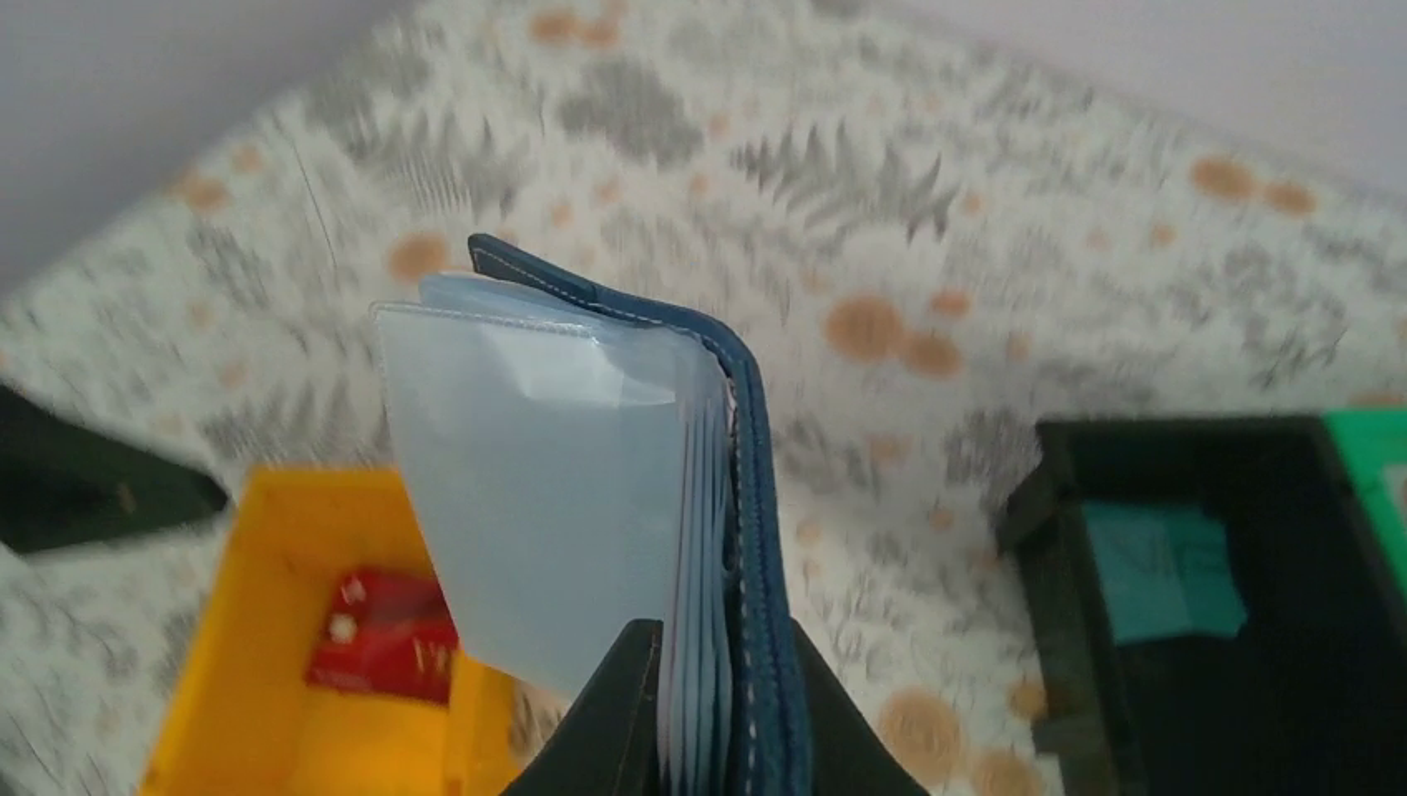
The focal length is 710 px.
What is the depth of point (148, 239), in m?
0.483
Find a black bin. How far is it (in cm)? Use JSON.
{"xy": [1062, 549], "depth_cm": 28.8}
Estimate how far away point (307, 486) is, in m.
0.310
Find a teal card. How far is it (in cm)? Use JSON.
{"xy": [1162, 572], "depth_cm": 33.0}
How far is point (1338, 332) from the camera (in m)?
0.403
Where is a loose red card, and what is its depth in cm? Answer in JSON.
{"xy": [382, 630], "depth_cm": 33.6}
